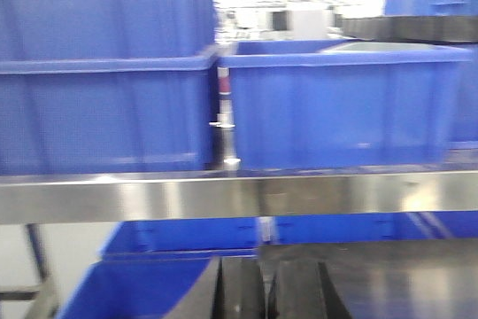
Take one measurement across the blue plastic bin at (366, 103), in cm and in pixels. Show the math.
Real span ≈ 31.8 cm
Edges: (233, 105), (453, 102)
Span in the image = √((453 - 233)² + (105 - 102)²) = 220 px
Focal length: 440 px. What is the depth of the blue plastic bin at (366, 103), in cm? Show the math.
Distance = focal length × real span / span in the image = 440 × 31.8 / 220 = 63.6 cm
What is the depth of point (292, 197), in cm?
60.7
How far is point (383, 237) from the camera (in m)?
1.329
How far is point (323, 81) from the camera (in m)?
0.619
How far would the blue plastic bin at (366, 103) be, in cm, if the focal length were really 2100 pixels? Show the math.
Distance = focal length × real span / span in the image = 2100 × 31.8 / 220 = 303.5 cm
